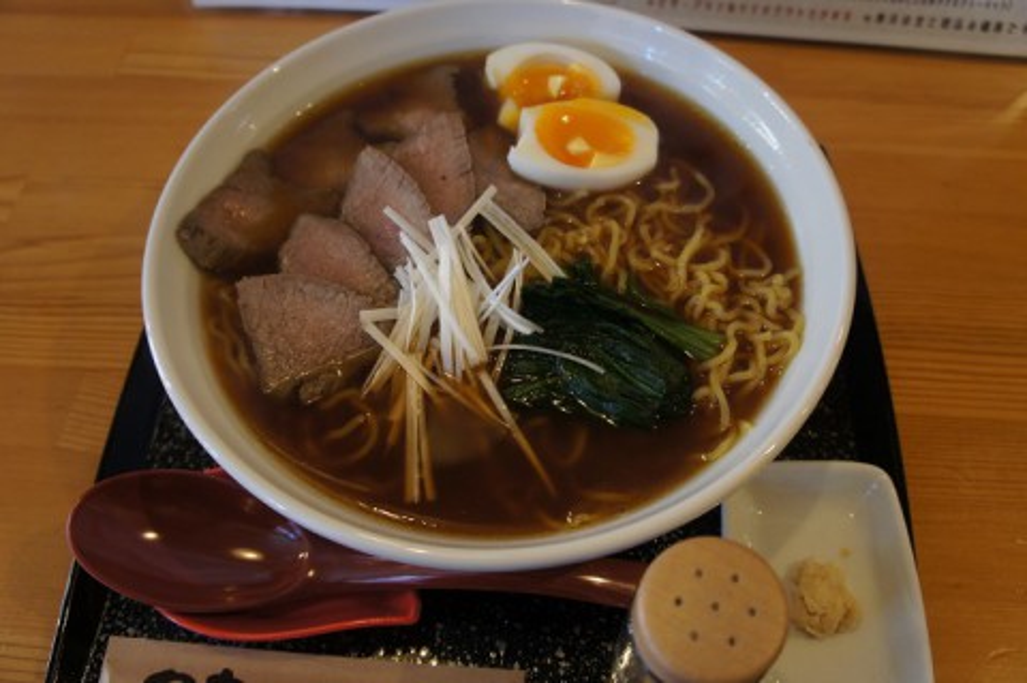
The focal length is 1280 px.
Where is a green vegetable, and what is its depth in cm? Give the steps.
Pixel: (608, 345)
Edge pixels: (518, 339), (715, 352)
Apparent size = √((715 − 518)² + (352 − 339)²) = 197 px
Real size ≈ 6.1 cm
Distance from the camera = focal length × real size / apparent size = 1280 × 6.1 / 197 = 39.6 cm
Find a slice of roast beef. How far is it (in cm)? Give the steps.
Pixel: (247, 219)
Edge pixels: (187, 253), (322, 191)
Apparent size = √((322 − 187)² + (253 − 191)²) = 149 px
Real size ≈ 4.8 cm
Distance from the camera = focal length × real size / apparent size = 1280 × 4.8 / 149 = 41.2 cm
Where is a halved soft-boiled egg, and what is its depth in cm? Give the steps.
Pixel: (585, 144)
Edge pixels: (510, 150), (657, 142)
Apparent size = √((657 − 510)² + (150 − 142)²) = 147 px
Real size ≈ 5.2 cm
Distance from the camera = focal length × real size / apparent size = 1280 × 5.2 / 147 = 45.3 cm
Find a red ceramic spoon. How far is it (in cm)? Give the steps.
Pixel: (268, 553)
Edge pixels: (67, 532), (632, 596)
Apparent size = √((632 − 67)² + (596 − 532)²) = 569 px
Real size ≈ 16.2 cm
Distance from the camera = focal length × real size / apparent size = 1280 × 16.2 / 569 = 36.4 cm
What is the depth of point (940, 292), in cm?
45.9
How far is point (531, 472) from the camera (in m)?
0.38
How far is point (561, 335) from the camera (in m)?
0.40
